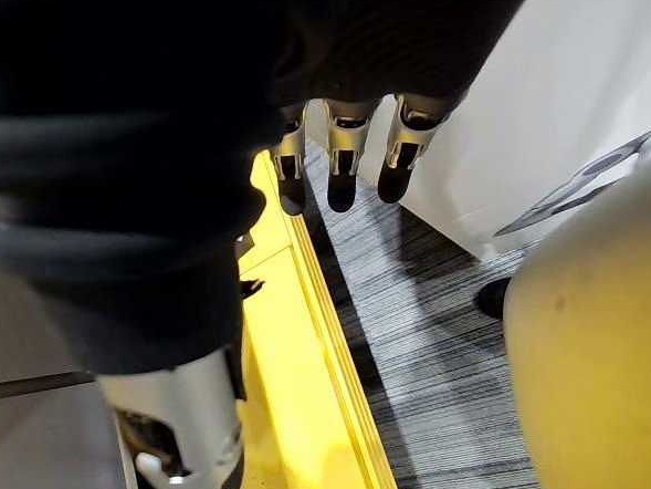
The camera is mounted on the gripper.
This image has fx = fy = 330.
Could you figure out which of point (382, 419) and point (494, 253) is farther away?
point (382, 419)
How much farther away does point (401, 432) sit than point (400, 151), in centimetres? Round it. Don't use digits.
forty-five centimetres
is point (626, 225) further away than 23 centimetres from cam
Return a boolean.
false
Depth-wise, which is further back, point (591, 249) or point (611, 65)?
point (611, 65)
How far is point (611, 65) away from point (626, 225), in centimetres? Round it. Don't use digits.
eight centimetres
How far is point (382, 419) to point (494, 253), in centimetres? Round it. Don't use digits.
thirty-six centimetres
